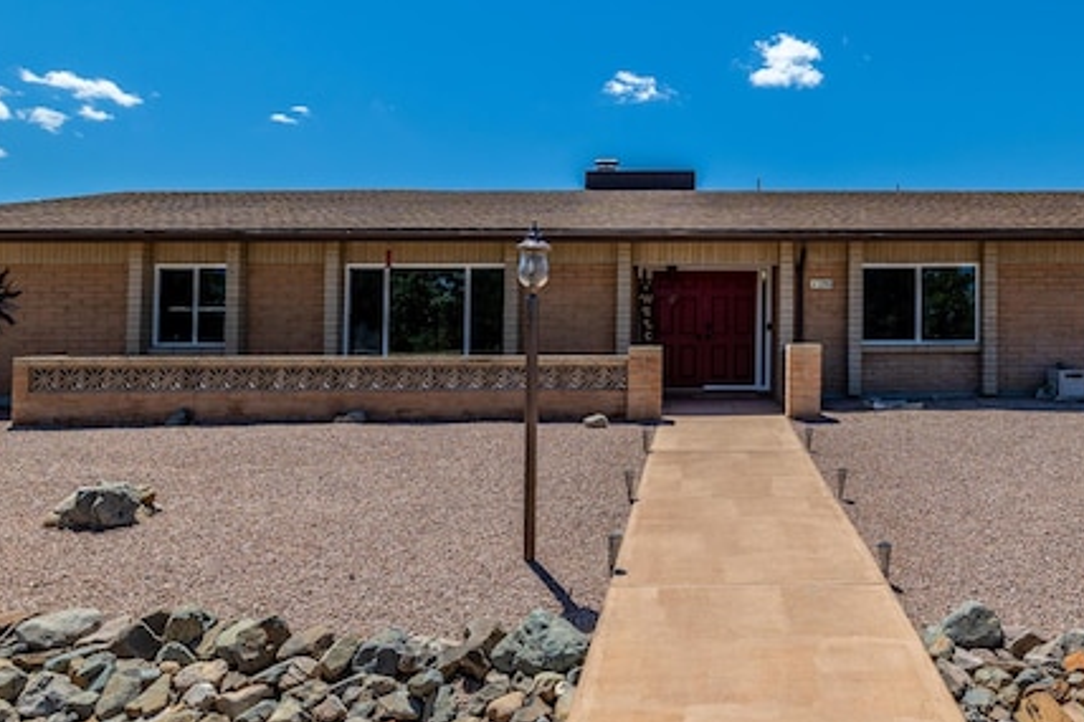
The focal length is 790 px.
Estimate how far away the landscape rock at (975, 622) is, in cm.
441.4
